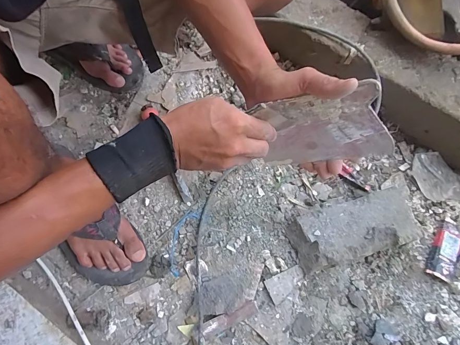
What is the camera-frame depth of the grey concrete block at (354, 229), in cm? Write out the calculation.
Edge pixels: (295, 248), (411, 208)
Actual span parallel to the image plane ≈ 22.3 cm
Apparent span = √((411 - 295)² + (248 - 208)²) = 123 px
Focal length ≈ 290 px
Distance = focal length × actual span / apparent span = 290 × 22.3 / 123 = 52.6 cm
